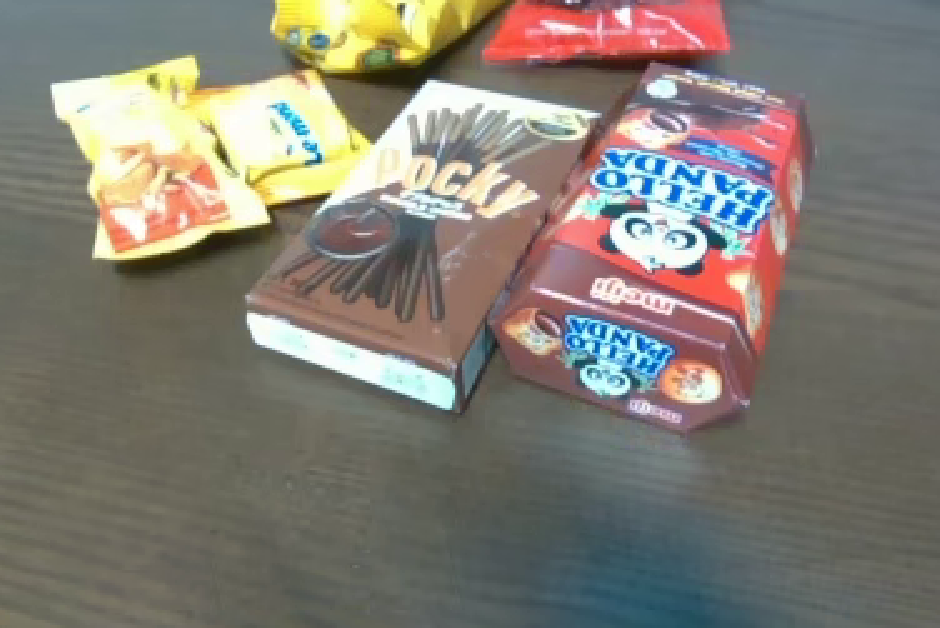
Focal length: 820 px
**Based on the photo, is the Hello Panda box at (633, 311) narrow enough to grip with fingers that open to 200 millimetres? (Y/N)**
Y

**Relative to the yellow cracker packet at (361, 18), where is the yellow-orange packet at (296, 146) along the camera's left/right, up/down and forward/back axes? Give it in millimeters. A rough figure will do. Positive means left and down and forward.**
[25, 68, -34]

**Relative to the photo, should the Hello Panda box at (633, 311) be pushed down or up so it arrives at the yellow cracker packet at (361, 18)?**
up

**With the Hello Panda box at (633, 311) as the reference, is the yellow cracker packet at (361, 18) to its left or right in the image?**
left

**In the image, should the yellow cracker packet at (361, 18) move up or down to reach the brown Pocky box at (378, 291)?**
down

**Seen from the camera, does the Hello Panda box at (633, 311) have to move closer or farther to get over to the yellow cracker packet at (361, 18)?**
farther

**Versus the brown Pocky box at (378, 291), is the Hello Panda box at (633, 311) further right or further left in the image?**
right

